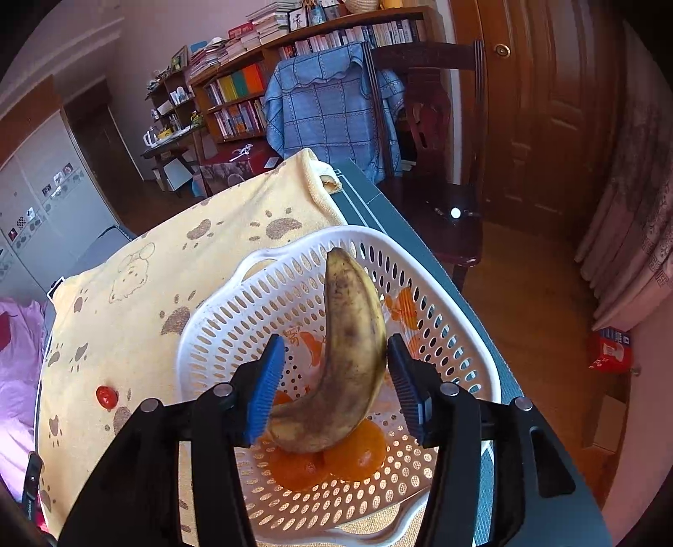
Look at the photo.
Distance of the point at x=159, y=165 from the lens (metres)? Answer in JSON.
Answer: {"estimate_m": 2.229}
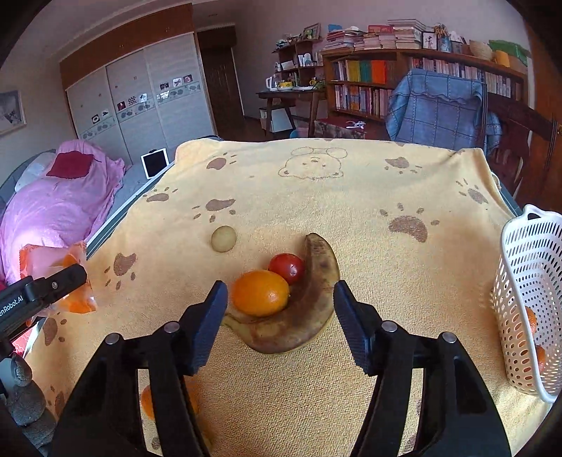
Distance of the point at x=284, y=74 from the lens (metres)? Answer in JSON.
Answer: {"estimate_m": 2.272}
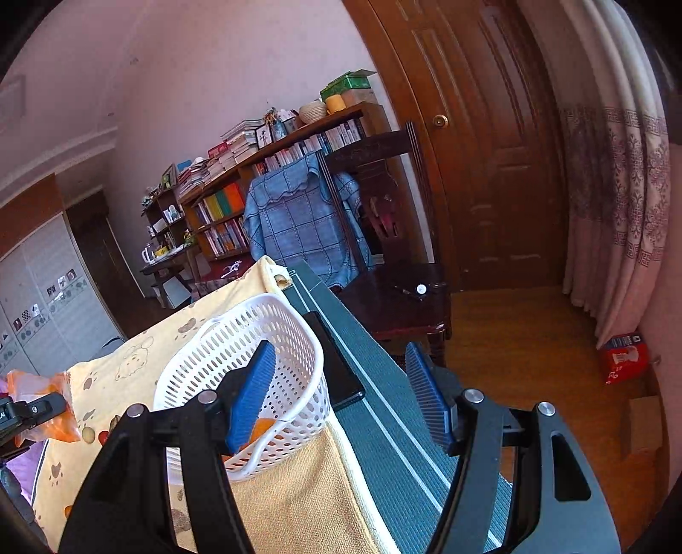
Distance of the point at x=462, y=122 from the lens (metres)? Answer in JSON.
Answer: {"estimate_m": 0.959}
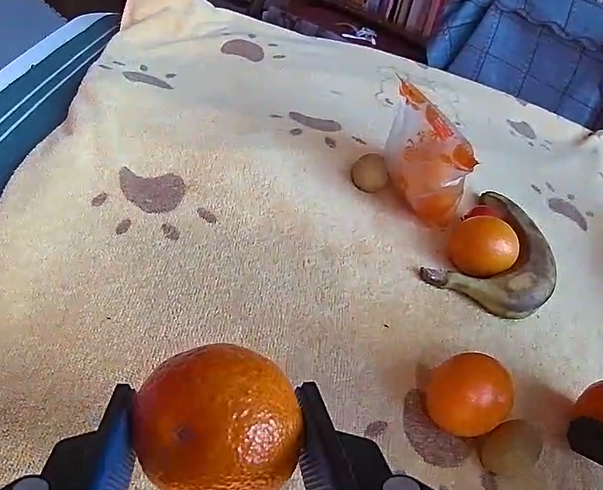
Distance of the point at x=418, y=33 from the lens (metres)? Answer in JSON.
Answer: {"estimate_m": 1.653}
